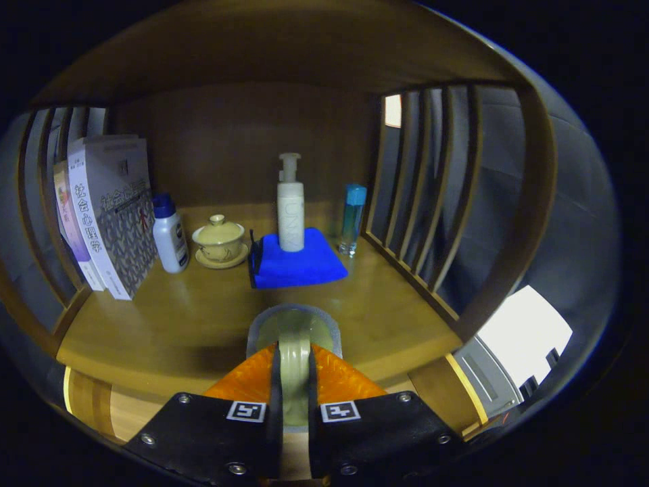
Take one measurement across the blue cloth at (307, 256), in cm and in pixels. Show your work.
Actual span ≈ 12.2 cm
Edge pixels: (260, 264), (335, 252)
Apparent span = √((335 - 260)² + (264 - 252)²) = 76 px
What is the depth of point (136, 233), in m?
0.276
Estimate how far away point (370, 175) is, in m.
0.410
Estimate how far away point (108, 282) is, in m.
0.224
